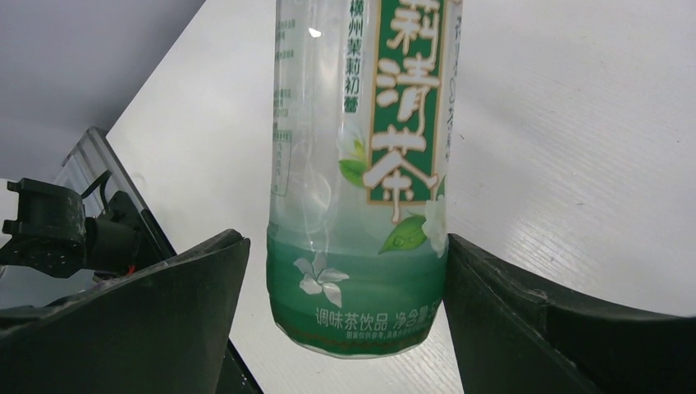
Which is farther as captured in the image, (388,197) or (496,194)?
(496,194)

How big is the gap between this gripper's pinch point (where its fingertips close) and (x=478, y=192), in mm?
189

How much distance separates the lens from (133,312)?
7.2cm

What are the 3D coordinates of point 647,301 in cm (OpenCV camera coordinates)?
(19.9, 7.0, 23.0)

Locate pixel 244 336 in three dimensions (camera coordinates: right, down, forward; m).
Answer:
(-0.102, 0.143, 0.360)

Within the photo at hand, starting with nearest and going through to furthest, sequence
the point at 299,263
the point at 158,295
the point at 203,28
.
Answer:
the point at 158,295 < the point at 299,263 < the point at 203,28

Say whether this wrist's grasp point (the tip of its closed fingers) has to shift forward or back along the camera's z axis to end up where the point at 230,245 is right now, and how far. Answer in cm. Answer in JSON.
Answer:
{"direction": "back", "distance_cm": 2.0}

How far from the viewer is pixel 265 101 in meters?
0.446

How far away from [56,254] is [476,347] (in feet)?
1.425

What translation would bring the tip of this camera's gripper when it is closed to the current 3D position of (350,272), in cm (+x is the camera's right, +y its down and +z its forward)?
(0.4, 0.3, -5.0)

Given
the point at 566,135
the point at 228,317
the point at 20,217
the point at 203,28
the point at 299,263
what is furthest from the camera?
the point at 203,28

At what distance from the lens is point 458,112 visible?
327mm

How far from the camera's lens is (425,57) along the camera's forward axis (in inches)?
3.84

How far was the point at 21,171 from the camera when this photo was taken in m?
0.611

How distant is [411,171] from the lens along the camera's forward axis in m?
0.101

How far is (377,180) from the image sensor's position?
0.099m

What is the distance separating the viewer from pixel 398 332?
10.4 cm

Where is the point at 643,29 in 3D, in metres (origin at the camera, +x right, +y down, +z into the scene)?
(0.236, -0.132, 0.278)

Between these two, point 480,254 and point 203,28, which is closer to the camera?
point 480,254

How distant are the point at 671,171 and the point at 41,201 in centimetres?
55.4

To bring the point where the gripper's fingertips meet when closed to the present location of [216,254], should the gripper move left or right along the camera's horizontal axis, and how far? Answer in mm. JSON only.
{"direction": "left", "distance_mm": 40}

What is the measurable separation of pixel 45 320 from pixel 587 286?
29.3cm

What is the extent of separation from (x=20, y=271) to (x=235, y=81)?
50.3cm

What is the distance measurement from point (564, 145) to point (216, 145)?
39.1cm

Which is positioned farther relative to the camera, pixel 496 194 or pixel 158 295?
pixel 496 194

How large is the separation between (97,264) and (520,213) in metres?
0.465

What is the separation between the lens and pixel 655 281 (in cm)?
23.1
